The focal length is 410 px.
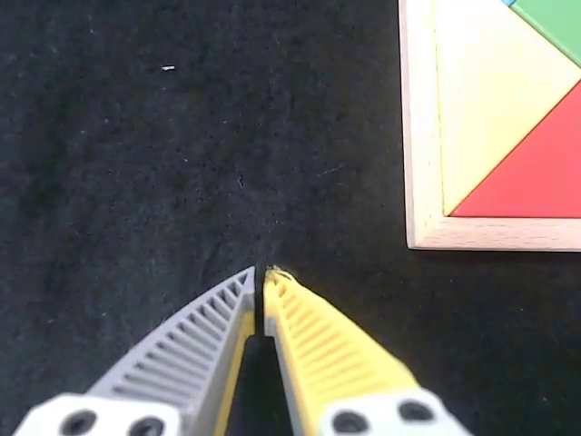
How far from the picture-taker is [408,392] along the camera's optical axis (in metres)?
0.077

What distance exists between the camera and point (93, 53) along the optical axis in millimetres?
150

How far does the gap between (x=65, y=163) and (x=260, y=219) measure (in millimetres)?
72

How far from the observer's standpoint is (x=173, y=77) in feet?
0.486

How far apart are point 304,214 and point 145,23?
91 millimetres

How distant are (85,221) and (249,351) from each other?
0.072m

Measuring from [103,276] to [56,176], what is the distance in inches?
1.53

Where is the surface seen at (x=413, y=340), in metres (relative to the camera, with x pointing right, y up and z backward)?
(0.043, -0.042, -0.136)

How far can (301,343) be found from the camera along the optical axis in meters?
0.097

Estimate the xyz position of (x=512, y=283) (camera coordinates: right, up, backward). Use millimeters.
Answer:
(76, -23, -137)

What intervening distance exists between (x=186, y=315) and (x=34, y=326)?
7.0cm

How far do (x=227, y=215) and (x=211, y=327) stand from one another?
0.050 m

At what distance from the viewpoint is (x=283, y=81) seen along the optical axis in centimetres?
14.6

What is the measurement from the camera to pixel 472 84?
0.463ft

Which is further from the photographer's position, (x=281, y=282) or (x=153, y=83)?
(x=153, y=83)

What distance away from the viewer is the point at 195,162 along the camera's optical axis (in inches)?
5.69

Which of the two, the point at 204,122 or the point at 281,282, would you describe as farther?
the point at 204,122

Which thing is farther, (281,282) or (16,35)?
(16,35)

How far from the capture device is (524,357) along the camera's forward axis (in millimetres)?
134

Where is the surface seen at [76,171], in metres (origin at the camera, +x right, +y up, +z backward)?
(-0.072, 0.014, -0.145)

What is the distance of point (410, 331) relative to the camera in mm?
136
